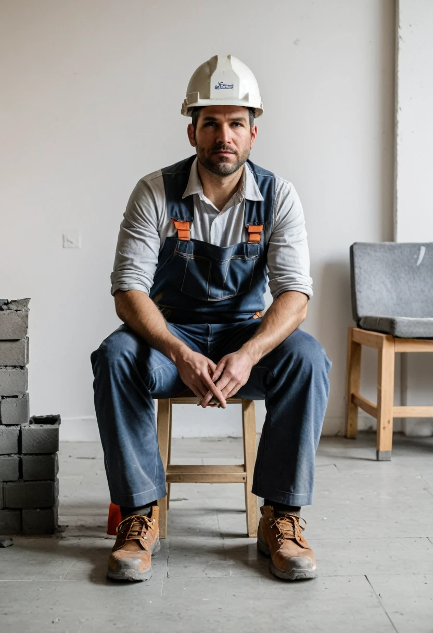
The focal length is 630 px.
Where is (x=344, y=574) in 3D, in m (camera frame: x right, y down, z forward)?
(0.33, 0.65, 1.60)

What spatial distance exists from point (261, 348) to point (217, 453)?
1286mm

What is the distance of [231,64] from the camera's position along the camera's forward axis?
1.92 metres

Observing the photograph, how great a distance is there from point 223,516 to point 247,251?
874mm

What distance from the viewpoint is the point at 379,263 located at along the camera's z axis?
311 centimetres

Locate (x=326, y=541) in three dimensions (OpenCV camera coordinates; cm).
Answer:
(32, 65, 184)

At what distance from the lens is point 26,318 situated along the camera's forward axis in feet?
6.19

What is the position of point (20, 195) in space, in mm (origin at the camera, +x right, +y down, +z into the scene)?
(-965, -593, 3105)

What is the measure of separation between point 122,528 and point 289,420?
1.73ft

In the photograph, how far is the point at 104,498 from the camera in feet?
7.49

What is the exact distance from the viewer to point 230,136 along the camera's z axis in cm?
191

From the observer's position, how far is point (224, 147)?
6.20 feet

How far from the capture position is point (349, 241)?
10.6ft

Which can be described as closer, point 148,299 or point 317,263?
point 148,299

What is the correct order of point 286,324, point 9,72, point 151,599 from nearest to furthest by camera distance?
1. point 151,599
2. point 286,324
3. point 9,72

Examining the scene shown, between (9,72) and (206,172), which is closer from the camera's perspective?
(206,172)

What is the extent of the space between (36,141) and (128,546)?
216 centimetres

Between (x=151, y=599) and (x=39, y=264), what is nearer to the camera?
(x=151, y=599)

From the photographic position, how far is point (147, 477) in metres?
1.69

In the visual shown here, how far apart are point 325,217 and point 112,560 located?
214 cm

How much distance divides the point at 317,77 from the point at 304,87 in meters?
0.08

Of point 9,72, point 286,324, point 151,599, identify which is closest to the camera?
point 151,599

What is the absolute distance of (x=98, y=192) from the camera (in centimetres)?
312
